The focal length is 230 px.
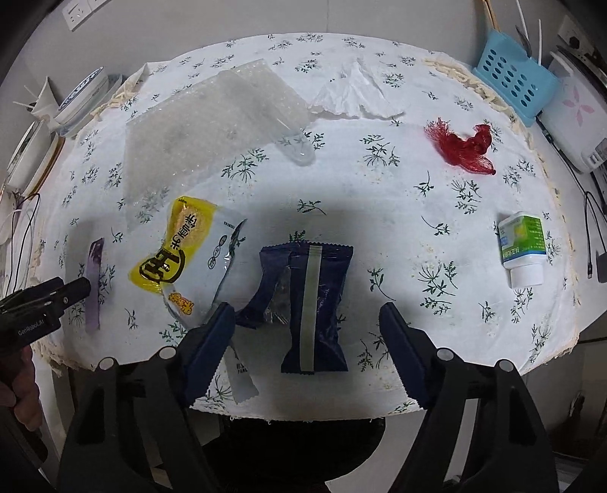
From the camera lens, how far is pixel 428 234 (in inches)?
7.08

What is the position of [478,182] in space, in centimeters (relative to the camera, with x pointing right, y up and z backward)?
(18.2, 6.9, -19.6)

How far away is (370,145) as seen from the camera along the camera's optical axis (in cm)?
20.7

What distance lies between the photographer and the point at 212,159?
0.680 ft

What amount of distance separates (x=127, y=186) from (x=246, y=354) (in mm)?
227

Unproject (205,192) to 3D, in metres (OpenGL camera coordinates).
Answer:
(-0.095, 0.050, -0.196)

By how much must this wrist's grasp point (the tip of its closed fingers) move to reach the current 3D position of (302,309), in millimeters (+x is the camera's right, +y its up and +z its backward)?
(-5, -3, -15)

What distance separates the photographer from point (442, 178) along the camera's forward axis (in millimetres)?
197

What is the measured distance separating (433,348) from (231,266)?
0.488ft

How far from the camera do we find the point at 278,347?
0.15 metres

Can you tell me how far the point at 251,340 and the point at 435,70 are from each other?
1.538 feet

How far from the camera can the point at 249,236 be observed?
0.594 ft

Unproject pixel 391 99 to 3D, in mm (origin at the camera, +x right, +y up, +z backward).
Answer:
(102, 184, -235)

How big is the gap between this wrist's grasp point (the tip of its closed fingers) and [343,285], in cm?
4.0

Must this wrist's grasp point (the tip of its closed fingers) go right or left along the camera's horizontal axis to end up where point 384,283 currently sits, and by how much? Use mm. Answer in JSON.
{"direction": "right", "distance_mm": 56}

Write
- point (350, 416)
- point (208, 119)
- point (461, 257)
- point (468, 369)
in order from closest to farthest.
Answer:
1. point (468, 369)
2. point (350, 416)
3. point (461, 257)
4. point (208, 119)

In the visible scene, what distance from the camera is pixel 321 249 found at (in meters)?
0.17

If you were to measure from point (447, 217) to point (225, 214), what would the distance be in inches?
7.58

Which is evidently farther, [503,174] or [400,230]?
[503,174]

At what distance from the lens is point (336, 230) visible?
0.597ft

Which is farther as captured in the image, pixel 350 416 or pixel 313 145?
pixel 313 145

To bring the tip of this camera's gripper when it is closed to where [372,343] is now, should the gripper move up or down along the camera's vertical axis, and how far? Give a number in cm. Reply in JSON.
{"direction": "down", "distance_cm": 3.2}

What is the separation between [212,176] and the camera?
0.20 m

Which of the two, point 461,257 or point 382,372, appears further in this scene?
point 461,257

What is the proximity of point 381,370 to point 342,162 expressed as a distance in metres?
0.18

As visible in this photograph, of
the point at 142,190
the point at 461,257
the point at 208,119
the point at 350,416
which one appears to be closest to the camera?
the point at 350,416

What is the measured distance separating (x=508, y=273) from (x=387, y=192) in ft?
0.48
